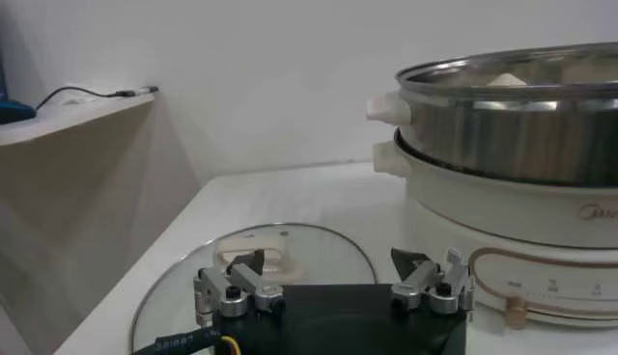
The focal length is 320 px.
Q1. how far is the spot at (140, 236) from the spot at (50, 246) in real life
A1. 27 centimeters

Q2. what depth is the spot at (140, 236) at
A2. 85 centimeters

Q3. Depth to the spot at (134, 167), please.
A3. 76 centimeters

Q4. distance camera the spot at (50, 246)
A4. 88 centimeters

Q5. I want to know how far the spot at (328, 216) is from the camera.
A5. 52 centimeters

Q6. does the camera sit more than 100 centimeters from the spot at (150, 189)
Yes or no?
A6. No

